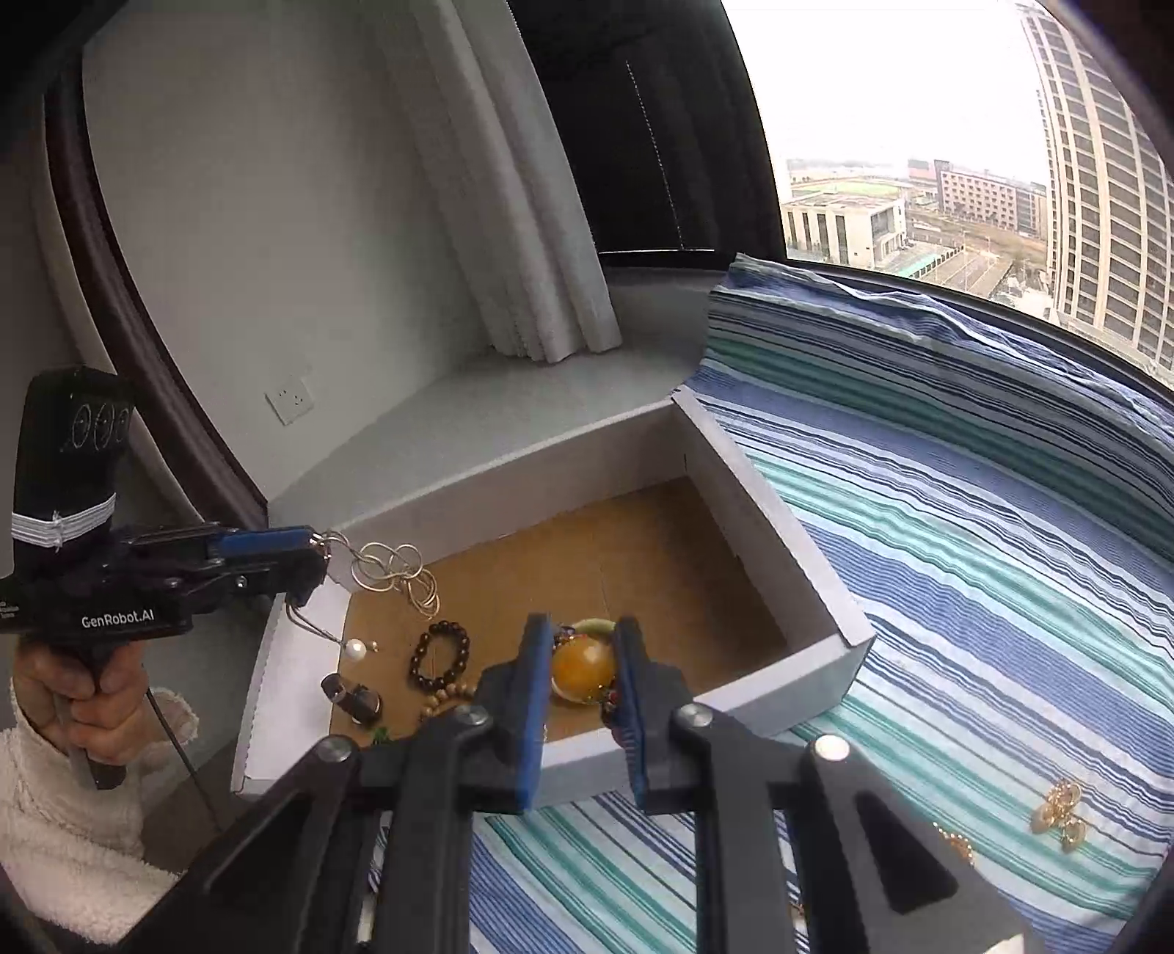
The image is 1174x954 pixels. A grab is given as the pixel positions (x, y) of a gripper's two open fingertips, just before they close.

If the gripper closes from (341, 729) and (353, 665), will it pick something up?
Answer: Yes

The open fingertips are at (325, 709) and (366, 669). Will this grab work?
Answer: Yes

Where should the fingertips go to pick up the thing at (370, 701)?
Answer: [[344, 720], [352, 672]]

